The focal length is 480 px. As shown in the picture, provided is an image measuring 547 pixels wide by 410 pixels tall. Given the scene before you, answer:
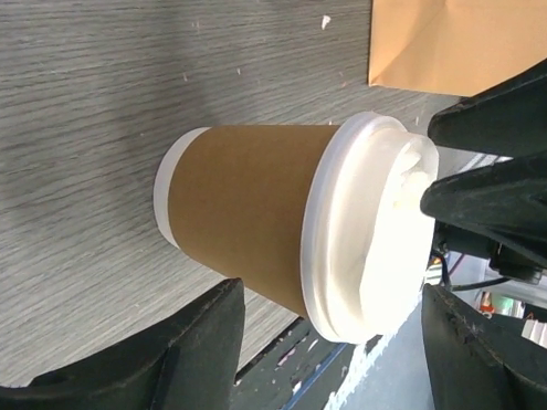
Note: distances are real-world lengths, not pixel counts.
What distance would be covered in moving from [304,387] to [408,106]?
256mm

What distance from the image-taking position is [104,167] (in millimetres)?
195

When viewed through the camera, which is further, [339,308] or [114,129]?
[114,129]

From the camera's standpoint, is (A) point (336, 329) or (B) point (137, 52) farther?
(B) point (137, 52)

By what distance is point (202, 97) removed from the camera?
22.8 cm

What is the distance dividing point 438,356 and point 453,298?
0.051 feet

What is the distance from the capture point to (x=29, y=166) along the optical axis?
173mm

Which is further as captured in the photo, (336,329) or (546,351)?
(336,329)

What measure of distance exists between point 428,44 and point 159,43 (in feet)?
0.622

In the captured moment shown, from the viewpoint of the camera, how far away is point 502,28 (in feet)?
0.926

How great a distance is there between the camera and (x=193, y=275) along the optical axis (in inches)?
9.69

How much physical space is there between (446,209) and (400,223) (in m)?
0.017

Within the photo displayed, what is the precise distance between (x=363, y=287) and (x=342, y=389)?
0.298 m

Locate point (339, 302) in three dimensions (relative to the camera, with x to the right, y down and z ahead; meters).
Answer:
(0.023, 0.033, 0.159)

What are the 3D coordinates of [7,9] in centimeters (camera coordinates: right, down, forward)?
(-8.0, -5.9, 16.0)

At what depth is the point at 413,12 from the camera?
0.316 m

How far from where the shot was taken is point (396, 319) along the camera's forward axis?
18.1cm

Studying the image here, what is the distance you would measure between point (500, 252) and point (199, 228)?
0.408m

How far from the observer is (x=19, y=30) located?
0.163 m

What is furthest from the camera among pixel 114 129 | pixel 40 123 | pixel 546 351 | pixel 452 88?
pixel 452 88

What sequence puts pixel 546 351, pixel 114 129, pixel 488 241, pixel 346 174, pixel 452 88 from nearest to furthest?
pixel 546 351
pixel 346 174
pixel 114 129
pixel 452 88
pixel 488 241

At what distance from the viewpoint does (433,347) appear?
12.0 cm

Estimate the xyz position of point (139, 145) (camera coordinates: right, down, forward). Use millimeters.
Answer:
(-54, -24, 206)
